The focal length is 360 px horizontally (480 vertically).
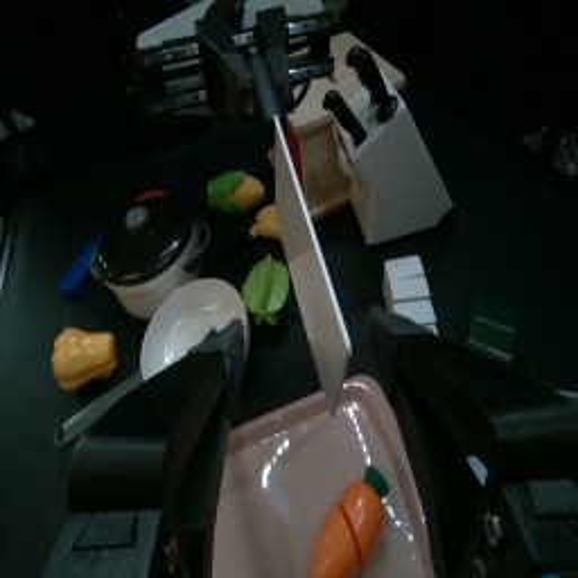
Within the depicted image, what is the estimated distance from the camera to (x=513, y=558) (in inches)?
2.69

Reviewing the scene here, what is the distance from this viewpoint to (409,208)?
0.415m

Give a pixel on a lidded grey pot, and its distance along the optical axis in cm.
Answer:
[150, 244], 39.4 cm

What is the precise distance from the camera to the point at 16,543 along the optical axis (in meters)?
0.306

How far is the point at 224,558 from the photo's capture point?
0.280 m

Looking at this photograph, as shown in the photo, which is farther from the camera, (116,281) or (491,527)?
(116,281)

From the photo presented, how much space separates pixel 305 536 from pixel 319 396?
0.301 feet

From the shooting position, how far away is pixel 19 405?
0.384 m

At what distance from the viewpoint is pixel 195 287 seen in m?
0.399

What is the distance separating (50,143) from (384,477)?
2.460ft

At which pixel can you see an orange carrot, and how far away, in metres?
[348, 527], 0.250 metres

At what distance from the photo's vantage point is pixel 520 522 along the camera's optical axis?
0.217 feet

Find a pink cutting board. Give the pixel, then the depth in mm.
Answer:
[305,486], 302 mm

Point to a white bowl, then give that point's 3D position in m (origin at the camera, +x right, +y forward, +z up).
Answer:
(186,333), at (-0.115, 0.391, -0.038)

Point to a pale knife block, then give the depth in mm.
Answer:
(389, 163), 378 mm

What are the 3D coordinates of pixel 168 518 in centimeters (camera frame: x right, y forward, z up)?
(-2.5, 7.2, -3.5)

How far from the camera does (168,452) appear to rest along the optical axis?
0.072m

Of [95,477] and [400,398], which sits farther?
[400,398]

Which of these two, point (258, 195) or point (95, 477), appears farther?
point (258, 195)

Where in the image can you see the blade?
[310, 272]

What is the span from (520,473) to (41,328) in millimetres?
520

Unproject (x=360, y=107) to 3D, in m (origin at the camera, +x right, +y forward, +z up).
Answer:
(0.075, 0.381, 0.146)

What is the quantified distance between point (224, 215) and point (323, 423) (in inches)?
11.06
